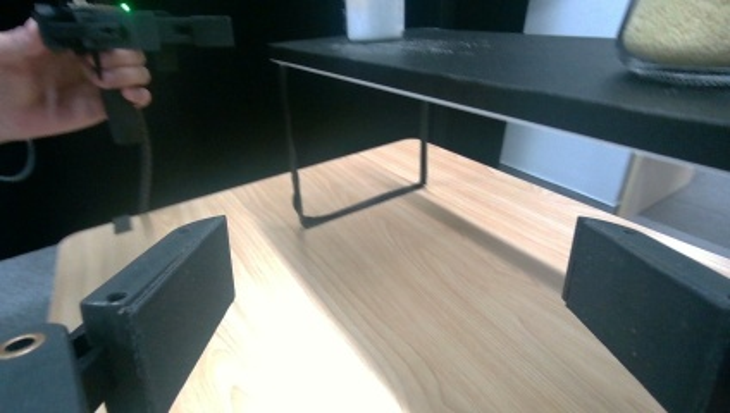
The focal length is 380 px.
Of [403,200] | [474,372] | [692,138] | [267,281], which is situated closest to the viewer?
[692,138]

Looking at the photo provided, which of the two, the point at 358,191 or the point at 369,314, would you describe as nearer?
the point at 369,314

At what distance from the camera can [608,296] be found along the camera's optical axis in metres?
0.082

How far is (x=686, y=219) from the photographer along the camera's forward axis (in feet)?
5.177

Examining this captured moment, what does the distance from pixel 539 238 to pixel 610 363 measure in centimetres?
21.4

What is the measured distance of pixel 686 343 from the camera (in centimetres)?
6.5

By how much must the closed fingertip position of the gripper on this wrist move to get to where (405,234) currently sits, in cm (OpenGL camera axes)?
(5.2, -3.6, -44.5)

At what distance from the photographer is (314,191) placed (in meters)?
0.699

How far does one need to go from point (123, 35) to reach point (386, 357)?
412 millimetres

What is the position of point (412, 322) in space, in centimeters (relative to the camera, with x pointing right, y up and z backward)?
(5.1, -12.5, -40.2)

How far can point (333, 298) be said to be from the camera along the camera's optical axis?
1.453ft

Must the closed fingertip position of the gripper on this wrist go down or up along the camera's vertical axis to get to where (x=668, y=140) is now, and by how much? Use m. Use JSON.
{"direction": "up", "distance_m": 0.035}

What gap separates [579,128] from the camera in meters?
0.192

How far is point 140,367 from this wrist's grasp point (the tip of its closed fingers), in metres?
0.071

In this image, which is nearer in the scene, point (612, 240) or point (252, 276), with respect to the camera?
point (612, 240)

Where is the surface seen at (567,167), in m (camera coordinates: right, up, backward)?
(0.937, 0.177, -1.722)

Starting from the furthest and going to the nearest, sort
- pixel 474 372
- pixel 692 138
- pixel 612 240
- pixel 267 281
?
pixel 267 281, pixel 474 372, pixel 692 138, pixel 612 240

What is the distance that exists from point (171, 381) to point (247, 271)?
0.445m

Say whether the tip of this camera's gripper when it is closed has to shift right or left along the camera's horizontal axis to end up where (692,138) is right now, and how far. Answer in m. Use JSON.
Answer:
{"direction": "right", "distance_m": 0.129}

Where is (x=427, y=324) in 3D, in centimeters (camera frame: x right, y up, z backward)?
(6.8, -12.6, -39.9)

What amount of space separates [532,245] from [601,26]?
1391mm

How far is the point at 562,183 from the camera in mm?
1763

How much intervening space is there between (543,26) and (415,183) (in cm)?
140.0

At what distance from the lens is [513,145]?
1952 millimetres

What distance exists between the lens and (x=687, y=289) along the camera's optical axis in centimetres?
6.5

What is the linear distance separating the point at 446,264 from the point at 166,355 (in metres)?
0.448
